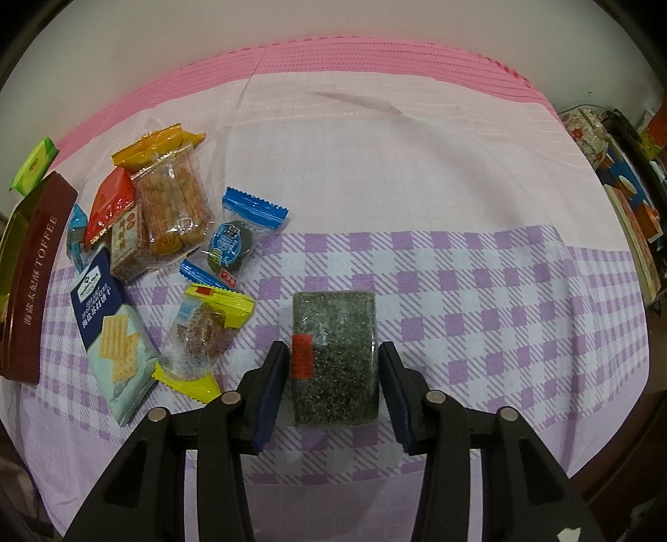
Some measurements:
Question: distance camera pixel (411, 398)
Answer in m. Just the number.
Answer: 0.078

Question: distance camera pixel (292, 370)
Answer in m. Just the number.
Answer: 0.104

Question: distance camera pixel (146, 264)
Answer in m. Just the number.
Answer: 0.141

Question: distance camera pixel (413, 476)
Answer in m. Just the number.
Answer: 0.105

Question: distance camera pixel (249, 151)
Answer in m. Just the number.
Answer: 0.183

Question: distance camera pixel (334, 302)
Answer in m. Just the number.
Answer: 0.113

